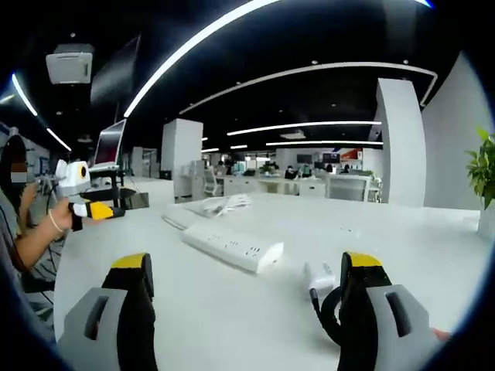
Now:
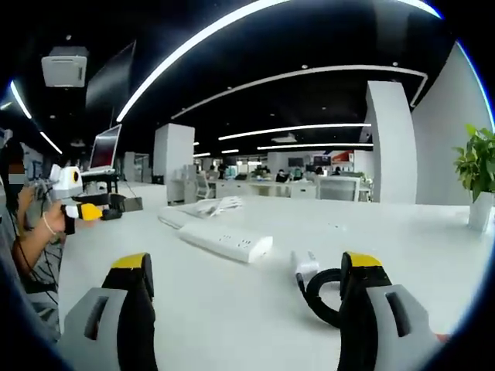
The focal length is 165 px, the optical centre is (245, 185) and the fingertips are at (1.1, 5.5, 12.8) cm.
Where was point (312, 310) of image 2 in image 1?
[325, 331]
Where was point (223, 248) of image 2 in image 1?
[230, 256]
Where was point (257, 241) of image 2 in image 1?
[267, 249]
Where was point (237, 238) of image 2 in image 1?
[244, 245]
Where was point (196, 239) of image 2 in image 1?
[201, 243]
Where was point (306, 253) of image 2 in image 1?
[321, 266]
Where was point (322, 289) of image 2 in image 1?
[336, 306]
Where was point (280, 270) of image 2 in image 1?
[291, 282]
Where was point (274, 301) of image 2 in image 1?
[284, 319]
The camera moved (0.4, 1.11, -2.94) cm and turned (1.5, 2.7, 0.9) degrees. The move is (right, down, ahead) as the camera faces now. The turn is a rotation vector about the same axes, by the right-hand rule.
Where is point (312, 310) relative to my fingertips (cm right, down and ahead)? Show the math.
In image 1: (325, 331)
Lens distortion: too large to triangulate
Estimated depth ≈ 14.7 cm
Right of the camera ≈ 8.2 cm
Down from the camera ≈ 15.3 cm
From the fingertips = (right, down, depth) - fingertips = (8.2, 15.3, 14.7) - (1.1, 5.5, 12.8) = (7.1, 9.8, 1.9) cm
Between the fingers? no
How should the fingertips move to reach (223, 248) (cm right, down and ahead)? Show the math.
In image 1: (230, 256)
Lens distortion: small
Without the rotation = (230, 256) rotated by (-1.5, -2.7, -0.9) degrees = (223, 262)
Disparity in y = 262 - 248 = 14 px
Pixels from centre = 262 - 185 = 77 px
Depth = (focal length * move down - pixels from centre * move ahead) / disparity = (165 * 1.11 - 77 * (-2.94)) / 14 = (183.15 - (-226.38)) / 14 = 409.53 / 14 = 29.3 cm
Right of the camera ≈ -4.1 cm
Down from the camera ≈ 11.8 cm
From the fingertips = (right, down, depth) - fingertips = (-4.1, 11.8, 29.3) - (1.1, 5.5, 12.8) = (-5.2, 6.3, 16.5) cm
Between the fingers? no
